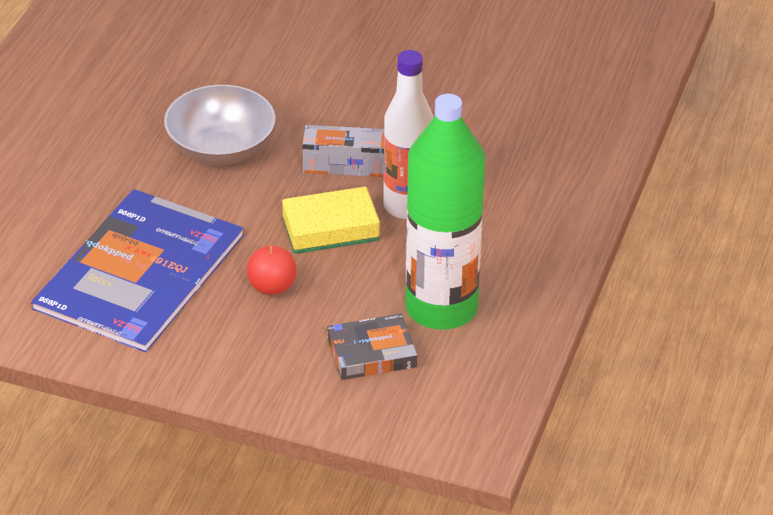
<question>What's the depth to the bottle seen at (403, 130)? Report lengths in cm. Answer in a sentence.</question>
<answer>By my estimate, the bottle seen at (403, 130) is 291 cm from the camera.</answer>
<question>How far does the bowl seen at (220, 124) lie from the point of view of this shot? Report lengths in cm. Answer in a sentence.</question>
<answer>The bowl seen at (220, 124) is at a depth of 313 cm.</answer>
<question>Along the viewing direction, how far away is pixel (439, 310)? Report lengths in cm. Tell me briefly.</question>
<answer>Pixel (439, 310) lies at roughly 283 cm from the camera.</answer>
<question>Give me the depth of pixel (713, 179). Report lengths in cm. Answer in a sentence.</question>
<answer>The estimated depth of pixel (713, 179) from the camera is 430 cm.</answer>
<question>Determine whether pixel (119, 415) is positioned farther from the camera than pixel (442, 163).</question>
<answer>Yes</answer>
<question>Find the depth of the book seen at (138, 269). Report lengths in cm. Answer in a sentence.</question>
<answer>The z-distance from the camera to the book seen at (138, 269) is 291 cm.</answer>
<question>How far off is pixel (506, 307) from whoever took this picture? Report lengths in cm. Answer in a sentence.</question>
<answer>The distance between the camera and pixel (506, 307) comes out to 288 cm.</answer>
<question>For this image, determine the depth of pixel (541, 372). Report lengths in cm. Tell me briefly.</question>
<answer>The camera sees pixel (541, 372) at a depth of 280 cm.</answer>
